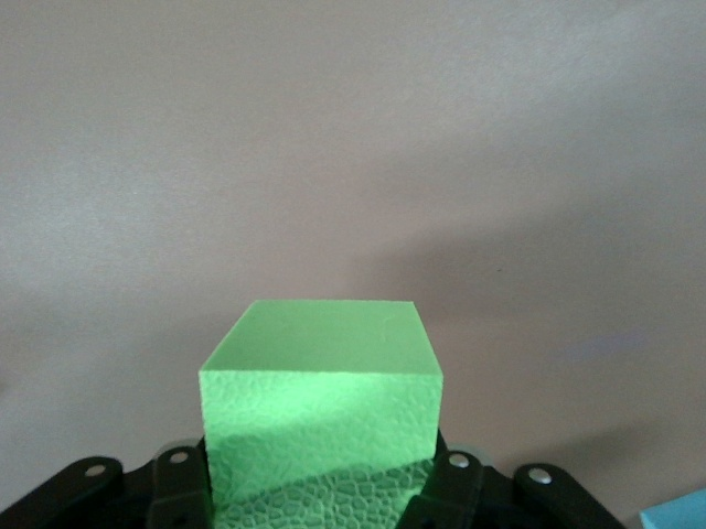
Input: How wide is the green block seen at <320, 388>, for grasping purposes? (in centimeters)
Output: 6.2
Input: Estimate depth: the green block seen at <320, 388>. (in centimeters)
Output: 10.6
